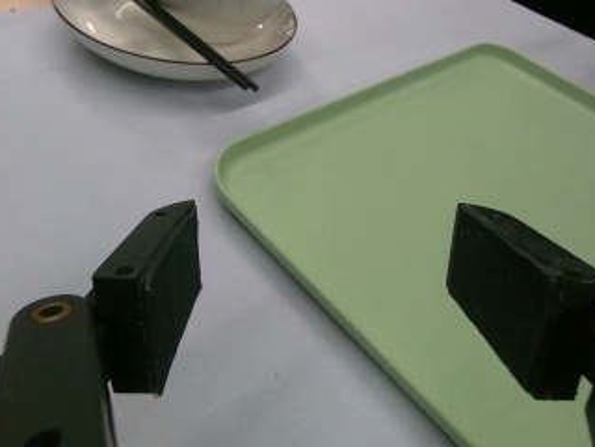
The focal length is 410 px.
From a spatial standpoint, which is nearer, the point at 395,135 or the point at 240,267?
the point at 240,267

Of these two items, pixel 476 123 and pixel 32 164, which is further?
pixel 476 123

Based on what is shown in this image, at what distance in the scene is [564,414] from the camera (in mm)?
185

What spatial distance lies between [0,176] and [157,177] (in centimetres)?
7.8

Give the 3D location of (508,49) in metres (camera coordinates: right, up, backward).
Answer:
(0.219, 0.181, -0.423)

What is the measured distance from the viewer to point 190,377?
16.3 cm

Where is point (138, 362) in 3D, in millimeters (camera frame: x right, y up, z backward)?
(-29, -25, -71)

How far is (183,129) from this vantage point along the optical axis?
258 millimetres

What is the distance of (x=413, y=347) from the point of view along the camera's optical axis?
0.620 feet

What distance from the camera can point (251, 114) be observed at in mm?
284

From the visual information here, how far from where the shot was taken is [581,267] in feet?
0.241

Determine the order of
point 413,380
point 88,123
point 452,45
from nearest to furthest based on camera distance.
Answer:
point 413,380 → point 88,123 → point 452,45

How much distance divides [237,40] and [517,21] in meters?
0.415

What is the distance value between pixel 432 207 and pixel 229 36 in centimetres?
19.8

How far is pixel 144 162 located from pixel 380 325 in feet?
0.520

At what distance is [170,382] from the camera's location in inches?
6.28

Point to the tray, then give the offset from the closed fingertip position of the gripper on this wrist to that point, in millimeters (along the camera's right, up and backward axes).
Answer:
[488, 157], offset (137, 52, -197)

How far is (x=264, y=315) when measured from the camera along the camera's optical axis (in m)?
0.188
